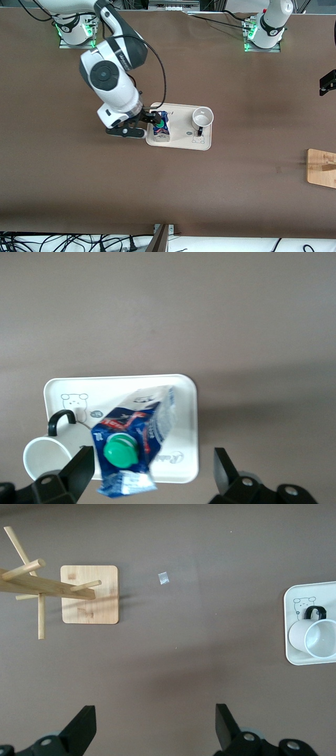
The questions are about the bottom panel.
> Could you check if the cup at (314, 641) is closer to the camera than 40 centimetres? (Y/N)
N
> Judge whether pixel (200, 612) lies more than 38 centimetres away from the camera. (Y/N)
Y
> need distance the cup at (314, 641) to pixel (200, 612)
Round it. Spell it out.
thirty-three centimetres
